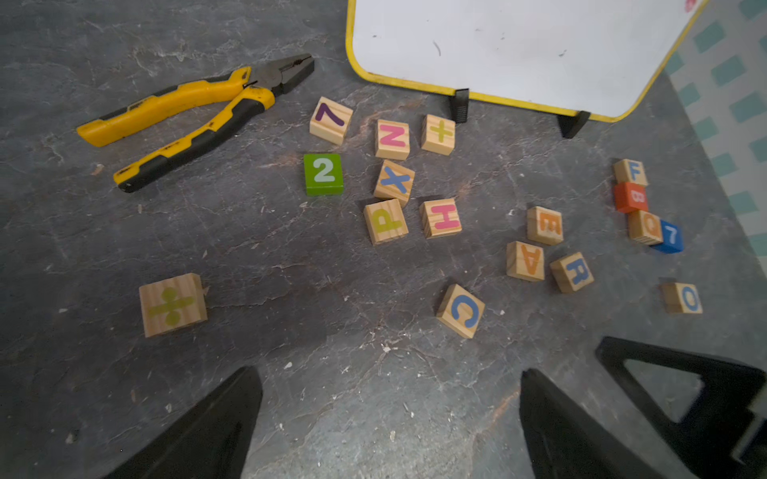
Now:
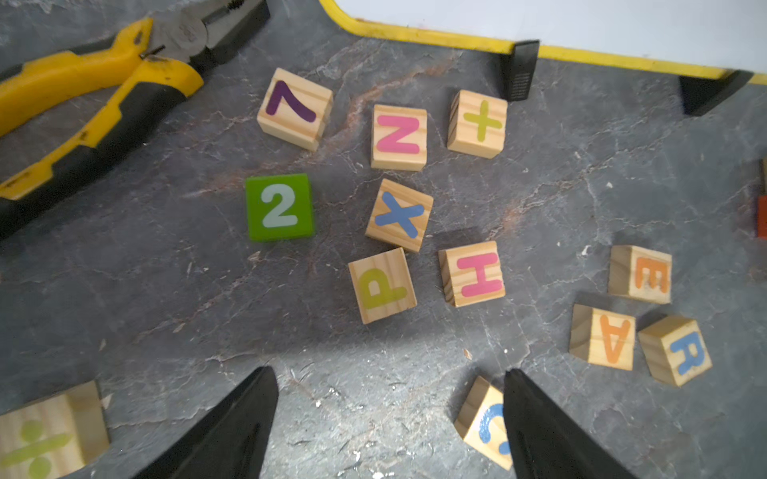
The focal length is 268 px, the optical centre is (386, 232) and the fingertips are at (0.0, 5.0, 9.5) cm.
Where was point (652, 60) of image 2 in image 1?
[534, 103]
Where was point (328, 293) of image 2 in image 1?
[351, 229]
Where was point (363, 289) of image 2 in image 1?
[375, 220]
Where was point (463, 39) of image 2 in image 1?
[427, 86]
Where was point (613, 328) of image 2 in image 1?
[530, 253]
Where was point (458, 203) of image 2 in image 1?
[429, 180]
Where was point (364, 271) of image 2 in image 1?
[375, 210]
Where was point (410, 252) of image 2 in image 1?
[402, 202]
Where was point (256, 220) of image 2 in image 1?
[310, 177]
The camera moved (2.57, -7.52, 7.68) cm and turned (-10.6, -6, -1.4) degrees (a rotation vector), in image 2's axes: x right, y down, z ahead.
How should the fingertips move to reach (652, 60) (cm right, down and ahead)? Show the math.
Same point in image 1: (534, 103)
Lens distortion: small, but non-square pixels can throw off triangulation
Depth ~ 16.5 cm
Right of the camera ~ 16.5 cm
Down from the camera ~ -10.0 cm
From the fingertips = (right, down, depth) - fingertips = (16.5, -10.0, 16.5) - (0.0, 5.0, 9.5) = (16.5, -15.0, 7.0) cm
Between the fingers? no
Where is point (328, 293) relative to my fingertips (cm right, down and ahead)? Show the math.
Same point in image 1: (351, 229)
Lens distortion: small
Corrected for the turn = (351, 229) rotated by (10.6, 6, 1.4) degrees = (380, 178)
Disparity in y = 178 - 293 = -115 px
Pixels from centre = 178 - 232 = -54 px
Depth = (focal length * move down - pixels from centre * move ahead) / disparity = (268 * (-7.52) - (-54) * 7.68) / (-115) = (-2015.36 - (-414.72)) / (-115) = -1600.64 / (-115) = 13.9 cm
Right of the camera ~ -3.0 cm
Down from the camera ~ 2.9 cm
From the fingertips = (right, down, depth) - fingertips = (-3.0, 2.9, 13.9) - (0.0, 5.0, 9.5) = (-3.0, -2.1, 4.4) cm
Between the fingers? no
